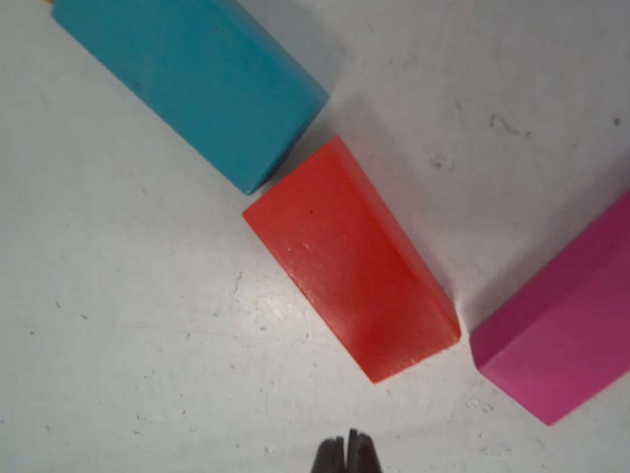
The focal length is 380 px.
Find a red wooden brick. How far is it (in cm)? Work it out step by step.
Pixel: (323, 221)
Edge pixels: (289, 174), (425, 358)
Span in the image = sqrt((425 - 289)^2 + (358 - 174)^2) = 229 px
Physical span: about 5.7 cm
Distance from the camera = focal length * physical span / span in the image = 380 * 5.7 / 229 = 9.5 cm
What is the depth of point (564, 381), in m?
0.10
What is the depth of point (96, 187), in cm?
11.6
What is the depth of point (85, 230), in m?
0.12
